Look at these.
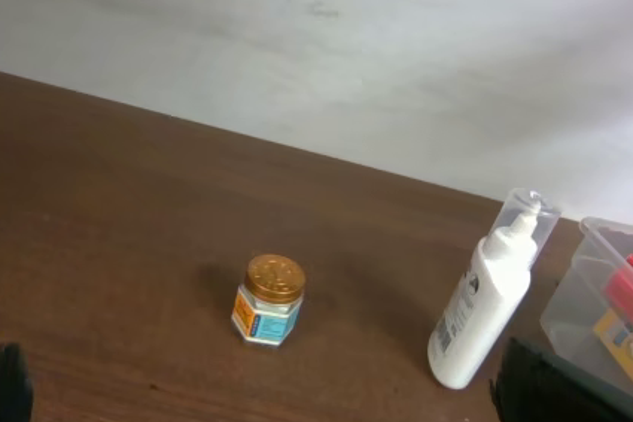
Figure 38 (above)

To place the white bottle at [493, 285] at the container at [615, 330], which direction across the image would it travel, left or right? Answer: Right
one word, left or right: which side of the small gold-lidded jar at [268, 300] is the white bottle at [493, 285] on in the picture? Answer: Right
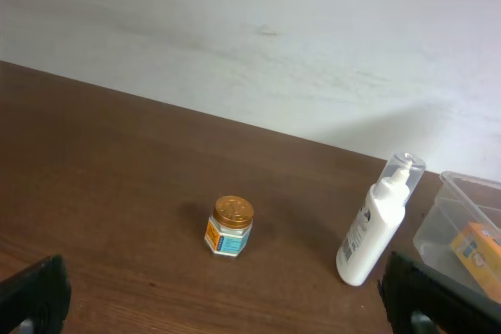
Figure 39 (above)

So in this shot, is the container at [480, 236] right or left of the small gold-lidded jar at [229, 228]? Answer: Right
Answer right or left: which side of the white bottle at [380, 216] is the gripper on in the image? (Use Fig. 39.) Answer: Left
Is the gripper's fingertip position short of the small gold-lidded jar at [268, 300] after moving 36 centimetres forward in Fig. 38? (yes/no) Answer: No
